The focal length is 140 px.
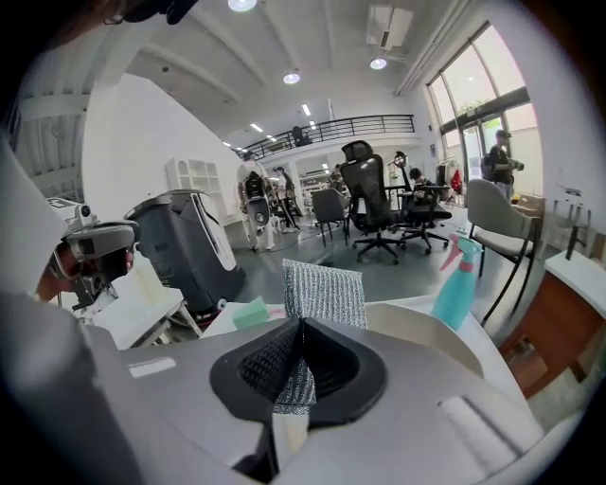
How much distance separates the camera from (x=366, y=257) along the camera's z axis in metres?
1.60

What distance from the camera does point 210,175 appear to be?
7.726ft

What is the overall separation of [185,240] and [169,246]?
0.390 feet

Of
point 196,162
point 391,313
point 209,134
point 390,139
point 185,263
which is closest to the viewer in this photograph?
point 391,313

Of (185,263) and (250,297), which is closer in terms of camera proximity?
(185,263)

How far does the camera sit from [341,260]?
1681 mm

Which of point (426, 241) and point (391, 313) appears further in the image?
point (426, 241)

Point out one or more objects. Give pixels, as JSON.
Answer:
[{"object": "scrubber", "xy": [326, 292]}]

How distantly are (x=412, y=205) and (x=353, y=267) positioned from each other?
99.0 centimetres

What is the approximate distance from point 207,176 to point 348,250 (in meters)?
2.84

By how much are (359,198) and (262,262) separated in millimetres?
1533

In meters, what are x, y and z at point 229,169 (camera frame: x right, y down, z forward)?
(-1.819, -1.962, 3.061)

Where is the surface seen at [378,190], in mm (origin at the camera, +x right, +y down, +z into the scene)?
(677, -518, 1156)

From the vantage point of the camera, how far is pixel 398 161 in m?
1.39

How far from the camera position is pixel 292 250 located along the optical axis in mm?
2310

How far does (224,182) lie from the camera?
281.4 cm

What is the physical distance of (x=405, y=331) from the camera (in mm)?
230

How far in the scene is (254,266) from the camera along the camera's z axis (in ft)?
6.47
